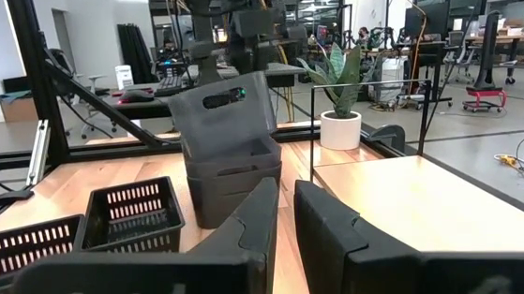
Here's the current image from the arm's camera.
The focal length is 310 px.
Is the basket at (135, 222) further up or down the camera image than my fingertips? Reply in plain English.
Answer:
In the camera image, the basket at (135, 222) appears further down.
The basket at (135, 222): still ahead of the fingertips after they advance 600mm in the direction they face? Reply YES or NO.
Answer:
NO
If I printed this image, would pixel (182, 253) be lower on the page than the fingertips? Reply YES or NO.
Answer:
YES.
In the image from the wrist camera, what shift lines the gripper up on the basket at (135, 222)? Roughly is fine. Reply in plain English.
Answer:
191mm left and 218mm down should do it.
